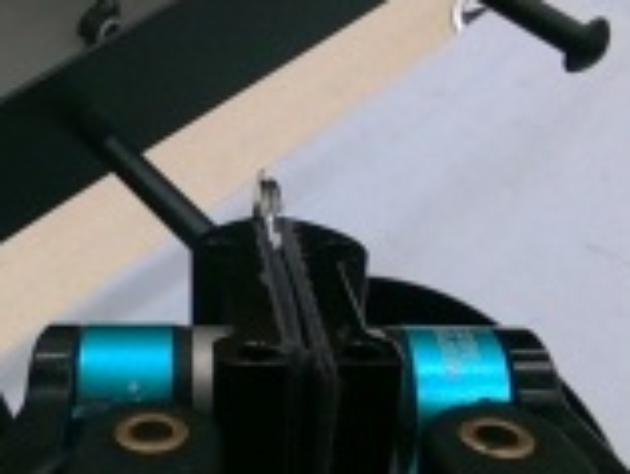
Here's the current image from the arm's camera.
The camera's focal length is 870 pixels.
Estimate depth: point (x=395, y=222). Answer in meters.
0.351 m
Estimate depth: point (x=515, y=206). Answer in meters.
0.360 m
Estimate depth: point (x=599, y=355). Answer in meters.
0.324 m
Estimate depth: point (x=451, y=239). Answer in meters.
0.349 m
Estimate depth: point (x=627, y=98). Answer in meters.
0.396 m
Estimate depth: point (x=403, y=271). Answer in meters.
0.339 m
